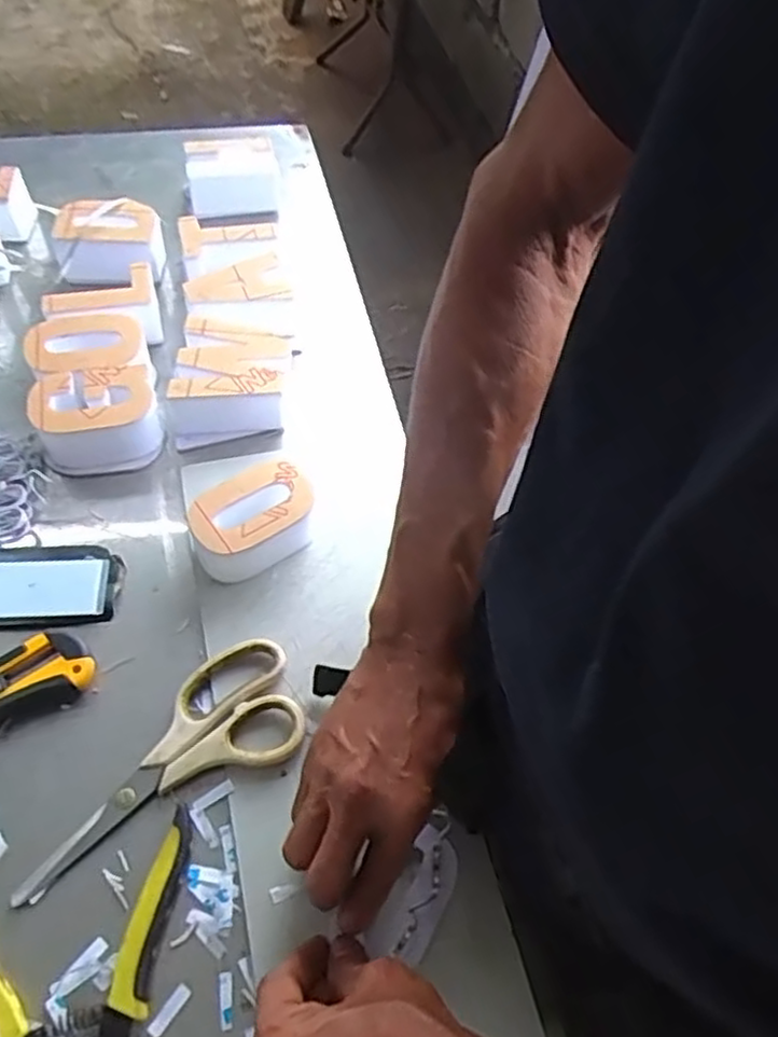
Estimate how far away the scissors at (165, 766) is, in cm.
43.8
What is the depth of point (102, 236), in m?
0.62
